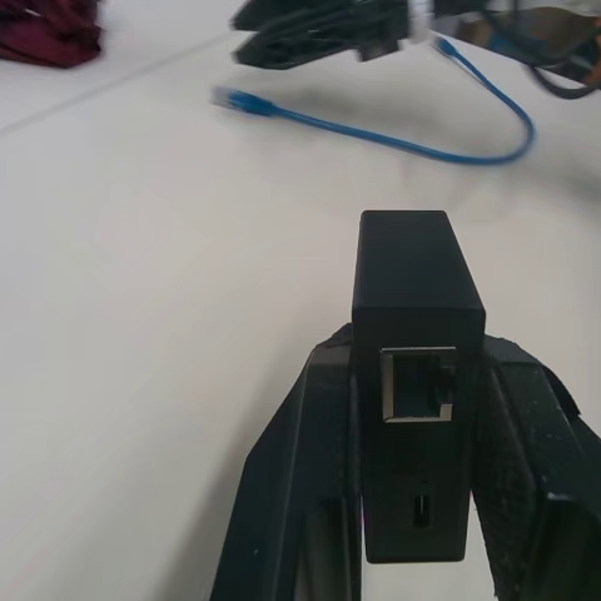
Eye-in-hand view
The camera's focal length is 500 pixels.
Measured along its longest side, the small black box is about 70 mm.
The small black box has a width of 18 mm.
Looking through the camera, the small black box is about 72 mm away.
